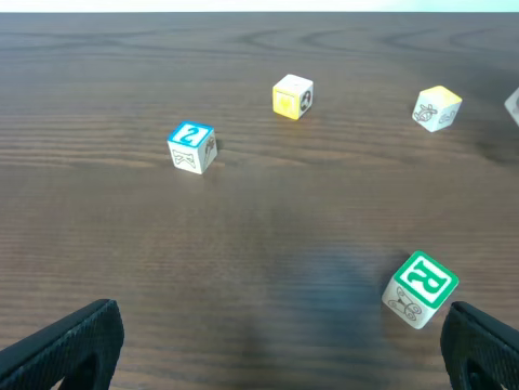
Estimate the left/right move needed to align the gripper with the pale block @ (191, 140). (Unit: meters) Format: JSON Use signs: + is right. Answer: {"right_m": -0.072}
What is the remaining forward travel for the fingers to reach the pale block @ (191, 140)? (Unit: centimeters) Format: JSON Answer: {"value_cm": 20.7}
